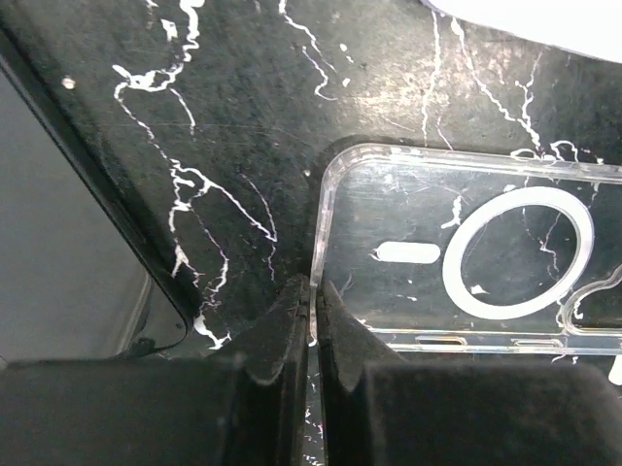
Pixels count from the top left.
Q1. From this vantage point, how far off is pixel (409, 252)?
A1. 149 millimetres.

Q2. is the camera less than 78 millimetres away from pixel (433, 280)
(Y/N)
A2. N.

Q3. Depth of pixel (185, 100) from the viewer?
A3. 118 millimetres.

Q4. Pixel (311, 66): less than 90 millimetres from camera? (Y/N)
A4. N.

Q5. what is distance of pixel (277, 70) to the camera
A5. 116 millimetres.

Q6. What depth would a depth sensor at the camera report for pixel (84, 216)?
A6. 132 millimetres.

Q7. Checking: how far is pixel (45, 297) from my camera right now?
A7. 146 millimetres.

